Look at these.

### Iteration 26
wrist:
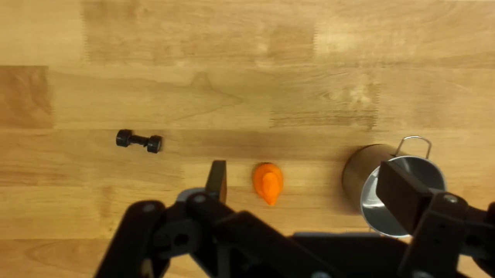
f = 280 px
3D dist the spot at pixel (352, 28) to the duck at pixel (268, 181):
21 centimeters.

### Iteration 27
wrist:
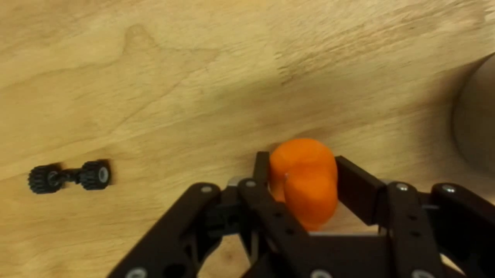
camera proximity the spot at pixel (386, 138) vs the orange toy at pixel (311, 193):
The orange toy at pixel (311, 193).

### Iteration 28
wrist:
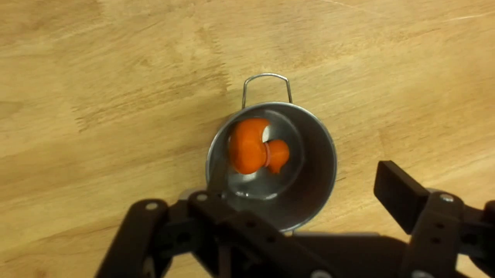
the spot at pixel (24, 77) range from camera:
23 centimeters.
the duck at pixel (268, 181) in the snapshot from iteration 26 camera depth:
35 centimeters.
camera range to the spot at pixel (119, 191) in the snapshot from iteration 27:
21 centimeters.
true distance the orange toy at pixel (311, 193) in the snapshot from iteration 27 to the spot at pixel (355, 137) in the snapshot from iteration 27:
7 centimeters.
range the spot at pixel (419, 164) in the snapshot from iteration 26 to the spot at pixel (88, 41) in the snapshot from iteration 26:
41 centimeters.
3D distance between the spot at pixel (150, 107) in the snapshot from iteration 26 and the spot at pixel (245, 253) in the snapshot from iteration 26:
30 centimeters.
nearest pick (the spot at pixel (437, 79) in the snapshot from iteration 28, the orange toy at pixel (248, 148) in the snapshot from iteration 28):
The orange toy at pixel (248, 148) in the snapshot from iteration 28.
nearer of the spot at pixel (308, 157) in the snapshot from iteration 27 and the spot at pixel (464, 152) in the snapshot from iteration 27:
The spot at pixel (308, 157) in the snapshot from iteration 27.
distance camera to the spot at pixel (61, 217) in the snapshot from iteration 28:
25 centimeters.
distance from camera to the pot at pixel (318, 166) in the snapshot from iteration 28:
24 centimeters.
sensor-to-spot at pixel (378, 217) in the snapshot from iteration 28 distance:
29 centimeters.
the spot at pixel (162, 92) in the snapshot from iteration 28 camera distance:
25 centimeters.
